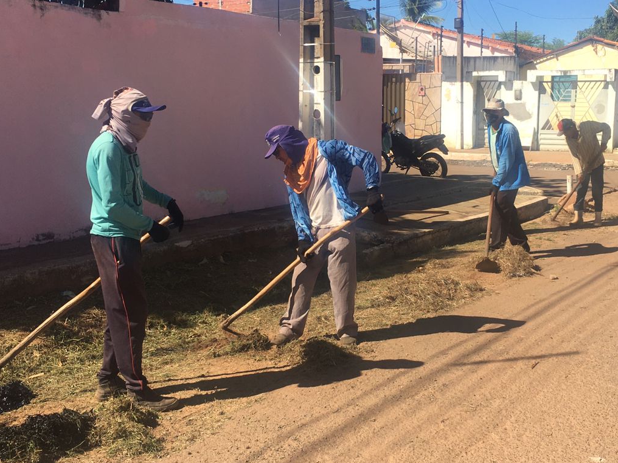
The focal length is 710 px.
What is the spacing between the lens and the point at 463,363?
495 centimetres

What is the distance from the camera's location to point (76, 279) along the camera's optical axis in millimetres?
6703

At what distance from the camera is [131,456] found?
12.7 ft

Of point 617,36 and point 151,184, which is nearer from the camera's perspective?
point 151,184

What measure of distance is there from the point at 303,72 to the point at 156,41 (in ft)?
5.79

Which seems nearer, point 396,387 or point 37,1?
point 396,387

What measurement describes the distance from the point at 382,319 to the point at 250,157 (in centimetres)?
426

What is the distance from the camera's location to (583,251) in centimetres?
875

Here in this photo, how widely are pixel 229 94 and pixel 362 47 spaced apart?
321 centimetres

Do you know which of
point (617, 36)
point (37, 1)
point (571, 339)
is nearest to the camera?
point (571, 339)

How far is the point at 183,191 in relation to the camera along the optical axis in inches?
351

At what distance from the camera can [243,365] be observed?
17.0 ft

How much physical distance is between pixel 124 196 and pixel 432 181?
434 inches

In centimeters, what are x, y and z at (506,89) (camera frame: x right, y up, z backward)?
(662, 477, -2335)

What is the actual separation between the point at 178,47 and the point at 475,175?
9.54 m

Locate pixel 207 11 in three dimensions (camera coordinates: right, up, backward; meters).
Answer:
(-1.26, 2.77, -8.95)

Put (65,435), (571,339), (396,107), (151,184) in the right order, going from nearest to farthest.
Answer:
1. (65,435)
2. (571,339)
3. (151,184)
4. (396,107)

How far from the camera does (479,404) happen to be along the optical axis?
423cm

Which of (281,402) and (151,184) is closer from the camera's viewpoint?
(281,402)

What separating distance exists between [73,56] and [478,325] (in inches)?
197

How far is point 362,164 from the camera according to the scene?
17.6 feet

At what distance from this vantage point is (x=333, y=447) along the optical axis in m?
3.79

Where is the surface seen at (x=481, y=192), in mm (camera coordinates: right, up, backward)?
(3168, 710, -12844)
